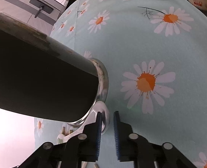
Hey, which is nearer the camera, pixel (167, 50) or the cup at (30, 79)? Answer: The cup at (30, 79)
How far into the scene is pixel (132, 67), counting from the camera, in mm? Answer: 134 mm
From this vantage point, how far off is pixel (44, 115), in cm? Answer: 12 cm
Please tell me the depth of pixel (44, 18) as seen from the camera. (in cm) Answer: 92 cm
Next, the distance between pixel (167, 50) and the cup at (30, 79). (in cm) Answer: 14 cm
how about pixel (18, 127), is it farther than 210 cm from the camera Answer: No
